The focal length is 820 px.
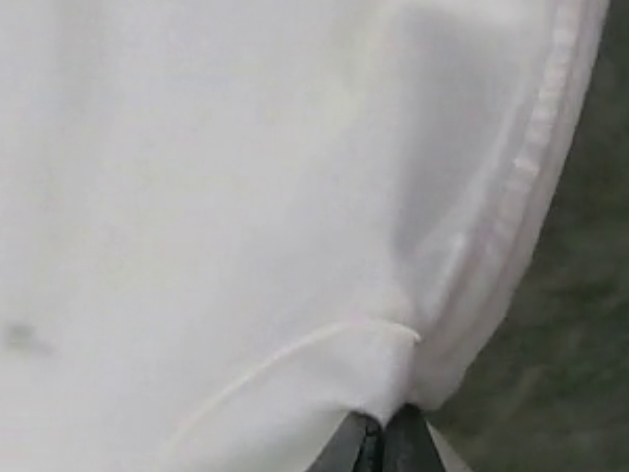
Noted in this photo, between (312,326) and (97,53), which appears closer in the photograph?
(312,326)

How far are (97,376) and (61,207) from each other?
0.197 feet

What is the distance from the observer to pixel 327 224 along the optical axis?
232 mm

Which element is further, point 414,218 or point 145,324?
point 145,324

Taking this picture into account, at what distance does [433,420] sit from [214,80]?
0.395 ft

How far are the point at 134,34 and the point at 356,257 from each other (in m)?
0.107

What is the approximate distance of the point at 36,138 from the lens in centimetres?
29.8

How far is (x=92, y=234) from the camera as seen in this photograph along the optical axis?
0.291m

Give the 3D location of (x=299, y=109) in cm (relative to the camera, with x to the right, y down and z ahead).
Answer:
(-0.3, -3.5, 24.0)

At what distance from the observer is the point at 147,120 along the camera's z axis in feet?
0.895

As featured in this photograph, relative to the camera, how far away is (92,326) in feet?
0.970

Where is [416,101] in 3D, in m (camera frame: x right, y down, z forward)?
(0.026, -0.034, 0.210)

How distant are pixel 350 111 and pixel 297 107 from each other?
0.063 ft

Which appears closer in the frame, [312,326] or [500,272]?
[500,272]

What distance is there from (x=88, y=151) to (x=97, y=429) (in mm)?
98

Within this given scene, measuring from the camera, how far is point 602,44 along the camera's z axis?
0.193 meters

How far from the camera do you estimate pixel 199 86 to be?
0.854 feet

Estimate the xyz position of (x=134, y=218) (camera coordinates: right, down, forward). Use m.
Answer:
(-0.058, -0.005, 0.280)

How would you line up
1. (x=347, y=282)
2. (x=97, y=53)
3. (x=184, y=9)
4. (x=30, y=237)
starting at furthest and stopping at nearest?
(x=30, y=237), (x=97, y=53), (x=184, y=9), (x=347, y=282)

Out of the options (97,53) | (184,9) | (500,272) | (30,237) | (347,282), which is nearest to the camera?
(500,272)

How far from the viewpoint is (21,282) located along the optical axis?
0.311 metres

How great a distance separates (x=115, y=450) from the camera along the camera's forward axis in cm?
29.4
